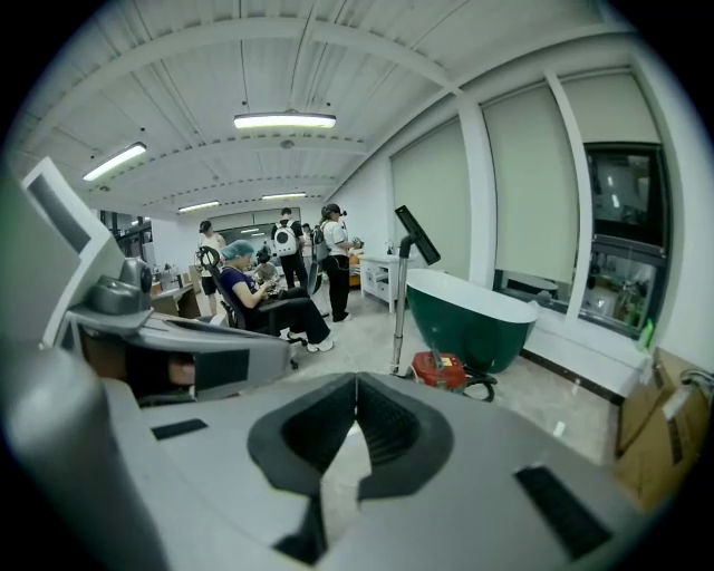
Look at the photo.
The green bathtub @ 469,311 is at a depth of 1.06 meters.
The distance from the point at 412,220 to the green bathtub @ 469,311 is 0.88 meters.
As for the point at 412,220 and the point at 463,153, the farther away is the point at 463,153.
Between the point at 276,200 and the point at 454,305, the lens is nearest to the point at 454,305.
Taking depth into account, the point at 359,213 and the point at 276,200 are 2.76 meters apart.
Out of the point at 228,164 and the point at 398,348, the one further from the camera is the point at 228,164.
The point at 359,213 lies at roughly 3.70 meters from the camera.
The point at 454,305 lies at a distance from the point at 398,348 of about 0.70 meters.
